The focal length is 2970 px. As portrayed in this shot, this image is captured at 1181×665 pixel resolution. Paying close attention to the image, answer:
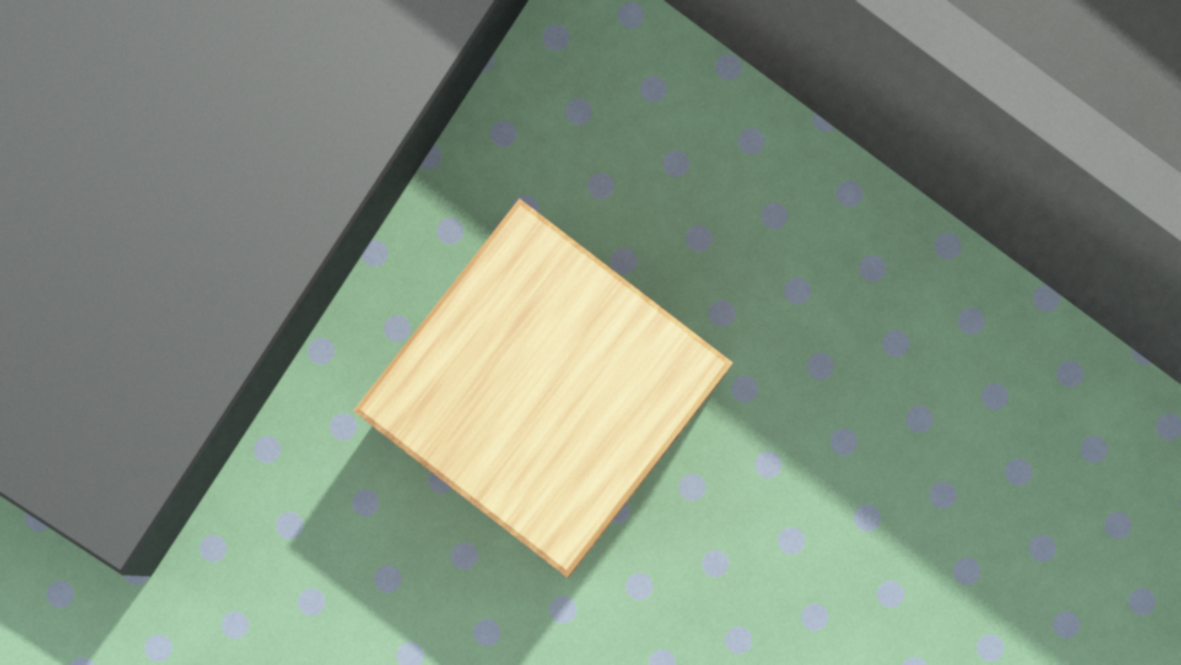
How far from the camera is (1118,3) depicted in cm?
66.8

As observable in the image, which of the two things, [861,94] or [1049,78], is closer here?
[1049,78]

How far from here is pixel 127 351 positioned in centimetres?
62.0

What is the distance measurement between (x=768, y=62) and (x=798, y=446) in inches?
3.37

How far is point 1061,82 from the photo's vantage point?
66.7 cm

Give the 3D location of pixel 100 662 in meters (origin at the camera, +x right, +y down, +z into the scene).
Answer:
(-0.108, 0.073, 0.658)

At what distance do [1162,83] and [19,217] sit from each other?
25.4 centimetres

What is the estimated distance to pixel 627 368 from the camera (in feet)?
1.995

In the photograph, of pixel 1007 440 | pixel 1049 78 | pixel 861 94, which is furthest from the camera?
pixel 1007 440

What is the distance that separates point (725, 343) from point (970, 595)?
7.8cm

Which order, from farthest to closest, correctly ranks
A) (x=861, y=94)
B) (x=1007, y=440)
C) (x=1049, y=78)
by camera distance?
(x=1007, y=440) → (x=861, y=94) → (x=1049, y=78)

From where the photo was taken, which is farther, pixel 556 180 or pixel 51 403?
pixel 556 180

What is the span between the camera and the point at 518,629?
659 millimetres

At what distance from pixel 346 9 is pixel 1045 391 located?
17.7 centimetres

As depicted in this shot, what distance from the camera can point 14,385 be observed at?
24.39 inches

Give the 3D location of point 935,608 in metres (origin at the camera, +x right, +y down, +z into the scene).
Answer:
(0.077, 0.061, 0.659)

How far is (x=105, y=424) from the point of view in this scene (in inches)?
24.36

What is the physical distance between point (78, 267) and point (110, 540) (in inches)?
2.26

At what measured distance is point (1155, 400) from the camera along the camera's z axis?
26.12 inches

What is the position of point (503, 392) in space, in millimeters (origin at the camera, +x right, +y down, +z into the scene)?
(-18, 12, 608)

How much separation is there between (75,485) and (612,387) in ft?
0.373

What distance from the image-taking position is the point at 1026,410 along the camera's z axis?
66.3 cm

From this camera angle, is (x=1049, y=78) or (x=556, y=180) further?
(x=556, y=180)
